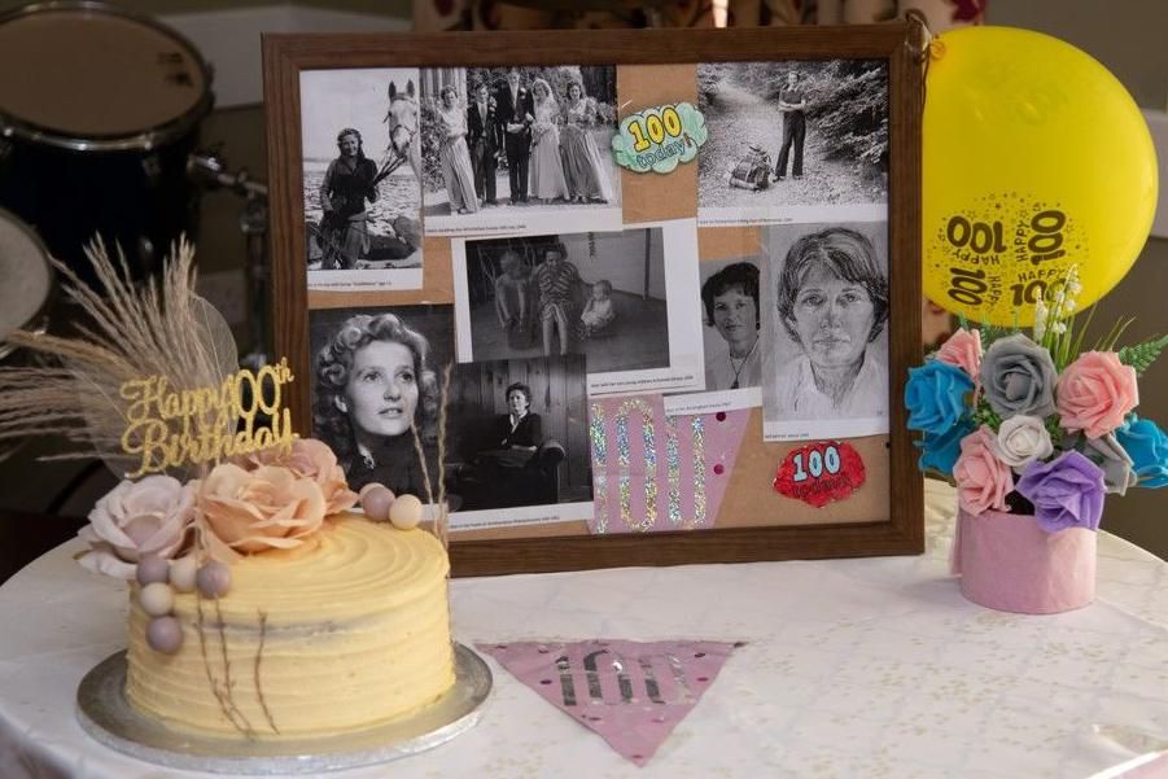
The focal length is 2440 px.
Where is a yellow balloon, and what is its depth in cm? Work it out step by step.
Position in the image: (1028, 173)
Opposite edges: (1023, 30), (1031, 320)
Span in the image = √((1031 - 1023)² + (320 - 30)²) = 290 px
Physical span ≈ 23.3 cm
Depth = focal length × physical span / span in the image = 2440 × 23.3 / 290 = 196.0 cm
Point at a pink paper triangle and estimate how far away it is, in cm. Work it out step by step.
Position in the image: (619, 683)
Opposite edges: (476, 644), (704, 691)
Span in the image = √((704 - 476)² + (691 - 644)²) = 233 px
Physical span ≈ 16.4 cm
Depth = focal length × physical span / span in the image = 2440 × 16.4 / 233 = 171.7 cm
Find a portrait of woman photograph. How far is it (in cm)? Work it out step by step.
Position in the image: (826, 331)
Opposite edges: (821, 434), (831, 227)
Span in the image = √((831 - 821)² + (434 - 227)²) = 207 px
Physical span ≈ 16.4 cm
Depth = focal length × physical span / span in the image = 2440 × 16.4 / 207 = 193.3 cm
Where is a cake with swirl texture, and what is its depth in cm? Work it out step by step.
Position in the image: (305, 638)
Opposite edges: (126, 695), (445, 596)
Span in the image = √((445 - 126)² + (695 - 596)²) = 334 px
Physical span ≈ 22.2 cm
Depth = focal length × physical span / span in the image = 2440 × 22.2 / 334 = 162.2 cm
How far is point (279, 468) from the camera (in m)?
1.684
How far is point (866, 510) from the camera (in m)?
1.944
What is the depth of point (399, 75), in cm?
186.3
